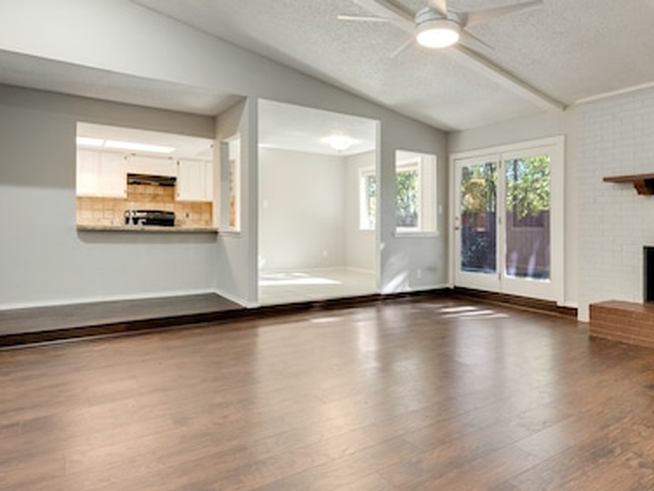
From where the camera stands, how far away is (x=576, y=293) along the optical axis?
5.09m

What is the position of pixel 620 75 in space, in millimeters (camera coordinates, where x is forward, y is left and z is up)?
(4171, -3002, 1733)

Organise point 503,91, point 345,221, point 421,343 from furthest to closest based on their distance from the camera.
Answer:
point 345,221 > point 503,91 > point 421,343

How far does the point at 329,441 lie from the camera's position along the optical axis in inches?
93.7

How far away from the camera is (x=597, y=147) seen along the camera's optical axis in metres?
4.74

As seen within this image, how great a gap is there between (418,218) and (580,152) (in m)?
3.03

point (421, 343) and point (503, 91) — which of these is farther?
point (503, 91)

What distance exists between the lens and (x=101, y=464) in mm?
2296

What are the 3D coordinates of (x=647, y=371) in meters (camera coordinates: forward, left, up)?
(3.20, -2.45, -0.96)

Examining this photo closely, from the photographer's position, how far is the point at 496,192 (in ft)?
20.1

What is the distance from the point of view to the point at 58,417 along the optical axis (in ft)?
9.36

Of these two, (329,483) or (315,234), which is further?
(315,234)

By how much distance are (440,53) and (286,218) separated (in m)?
5.57

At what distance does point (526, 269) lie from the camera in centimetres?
576

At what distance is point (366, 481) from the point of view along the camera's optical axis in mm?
2001

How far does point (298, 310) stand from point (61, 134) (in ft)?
11.2

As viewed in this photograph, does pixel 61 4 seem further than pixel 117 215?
No

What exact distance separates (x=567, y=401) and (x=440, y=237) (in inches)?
172

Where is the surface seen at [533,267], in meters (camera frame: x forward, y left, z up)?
(5.66, -2.73, -0.28)

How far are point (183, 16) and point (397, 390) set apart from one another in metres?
4.34

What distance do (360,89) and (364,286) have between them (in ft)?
9.80

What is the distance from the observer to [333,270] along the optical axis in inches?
383

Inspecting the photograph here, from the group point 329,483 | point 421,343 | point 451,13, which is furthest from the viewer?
point 421,343
